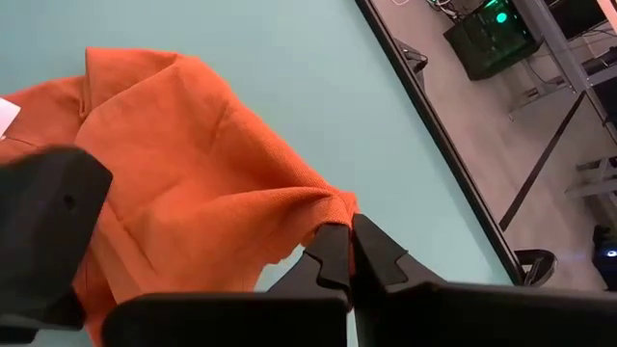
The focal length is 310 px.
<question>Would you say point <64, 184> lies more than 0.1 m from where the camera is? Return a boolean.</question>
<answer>True</answer>
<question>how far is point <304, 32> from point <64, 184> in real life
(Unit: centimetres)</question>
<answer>40.3 cm</answer>
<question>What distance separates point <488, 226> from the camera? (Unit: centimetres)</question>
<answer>49.5 cm</answer>
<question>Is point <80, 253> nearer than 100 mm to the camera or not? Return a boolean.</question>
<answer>False</answer>
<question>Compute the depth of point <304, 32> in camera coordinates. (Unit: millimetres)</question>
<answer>458 mm</answer>
